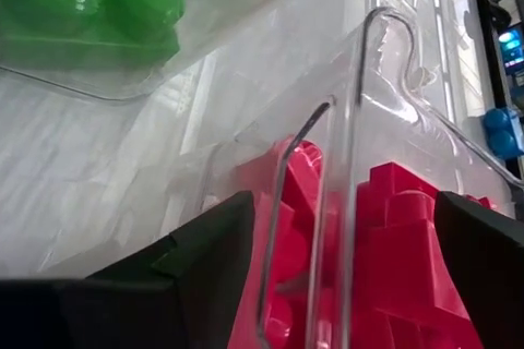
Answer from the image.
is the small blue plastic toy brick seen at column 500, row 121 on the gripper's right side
yes

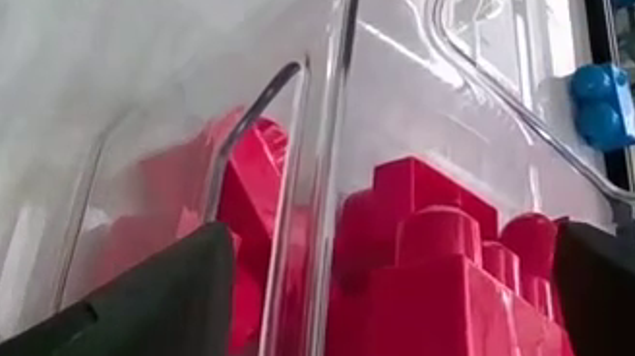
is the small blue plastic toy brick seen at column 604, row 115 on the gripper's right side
yes

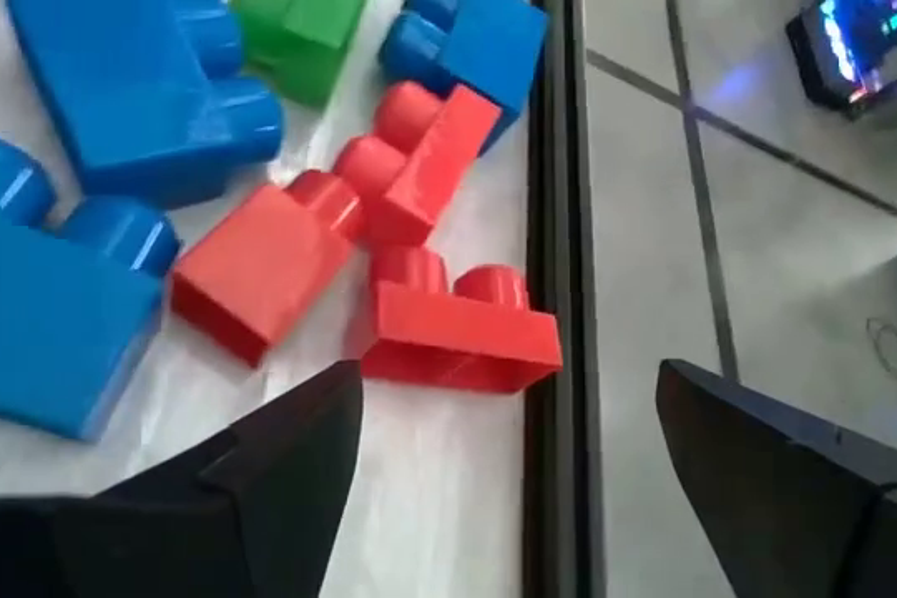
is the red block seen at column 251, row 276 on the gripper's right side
no

